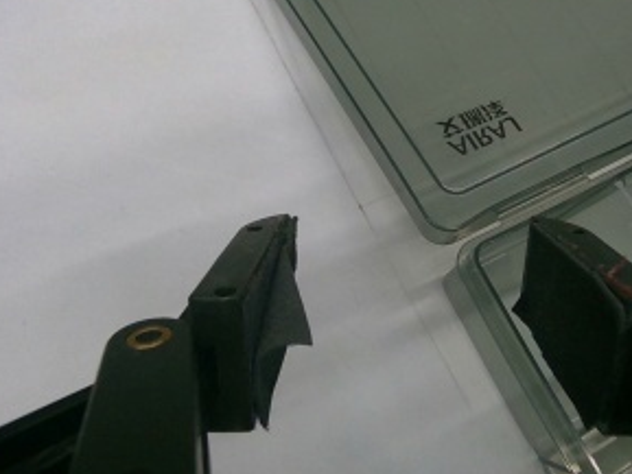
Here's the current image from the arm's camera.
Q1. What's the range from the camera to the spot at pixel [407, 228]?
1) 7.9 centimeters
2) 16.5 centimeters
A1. 2)

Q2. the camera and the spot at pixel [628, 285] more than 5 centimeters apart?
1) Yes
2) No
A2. 1)

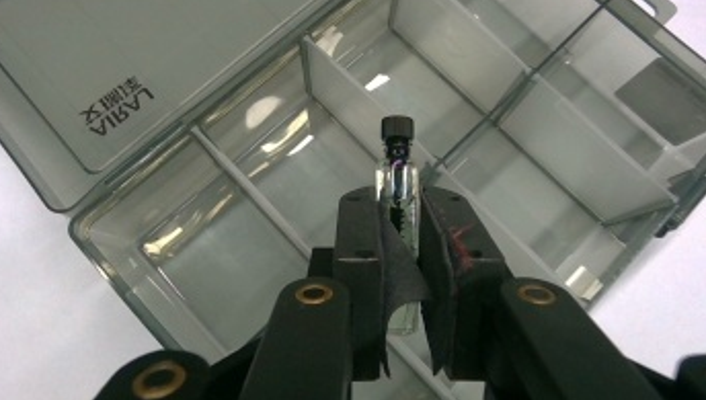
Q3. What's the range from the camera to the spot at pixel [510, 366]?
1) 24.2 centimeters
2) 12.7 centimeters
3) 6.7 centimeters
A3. 3)

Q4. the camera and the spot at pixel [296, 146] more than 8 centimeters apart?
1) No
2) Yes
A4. 2)

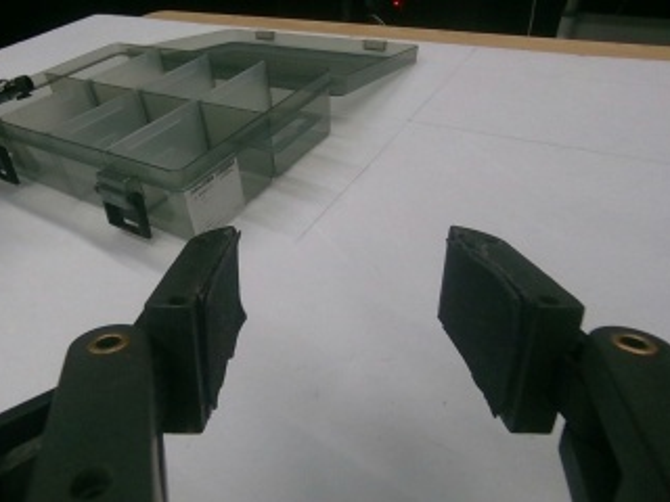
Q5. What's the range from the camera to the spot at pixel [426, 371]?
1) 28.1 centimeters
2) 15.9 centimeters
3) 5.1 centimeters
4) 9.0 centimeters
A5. 2)

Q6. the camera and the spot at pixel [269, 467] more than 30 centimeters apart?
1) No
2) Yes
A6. 1)

